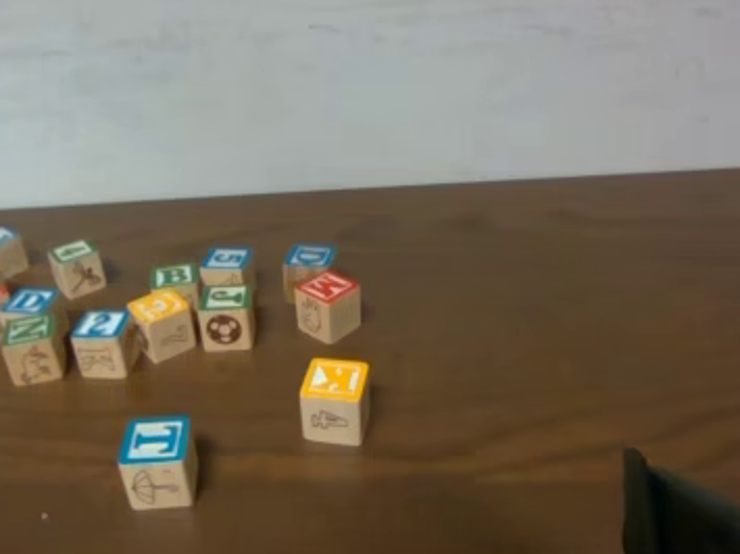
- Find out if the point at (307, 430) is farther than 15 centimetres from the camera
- Yes.
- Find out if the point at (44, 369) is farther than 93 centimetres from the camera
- No.
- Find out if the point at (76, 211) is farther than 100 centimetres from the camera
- No.
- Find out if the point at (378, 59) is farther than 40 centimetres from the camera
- Yes.
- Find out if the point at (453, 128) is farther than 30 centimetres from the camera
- Yes.
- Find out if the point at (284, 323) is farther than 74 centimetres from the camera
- No.
